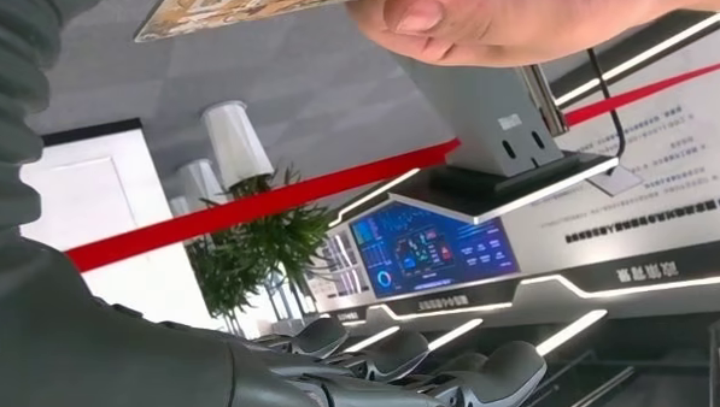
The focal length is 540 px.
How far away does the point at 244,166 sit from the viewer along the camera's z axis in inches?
115.72

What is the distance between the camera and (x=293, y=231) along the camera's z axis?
2.964 meters

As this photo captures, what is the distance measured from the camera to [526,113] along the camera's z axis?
4.361ft

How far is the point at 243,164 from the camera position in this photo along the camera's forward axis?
2940 millimetres

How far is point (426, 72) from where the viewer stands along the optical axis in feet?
4.567
